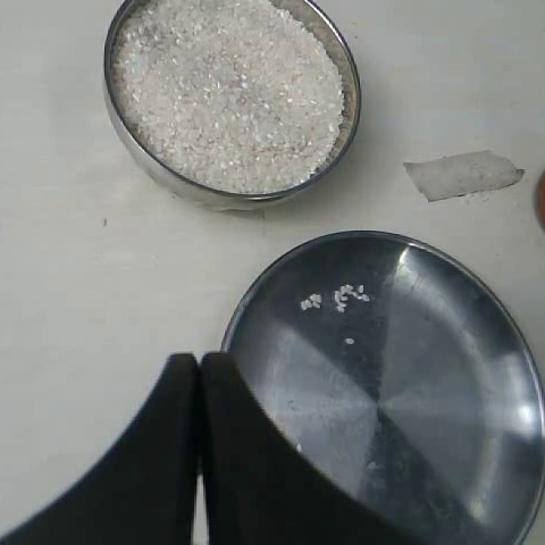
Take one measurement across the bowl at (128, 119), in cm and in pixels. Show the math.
Actual size ≈ 13.5 cm
Edge pixels: (108, 105), (359, 105)
Size in pixels = 359 - 108 = 251 px
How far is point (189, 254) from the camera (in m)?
0.324
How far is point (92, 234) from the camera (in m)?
0.315
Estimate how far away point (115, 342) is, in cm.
30.1
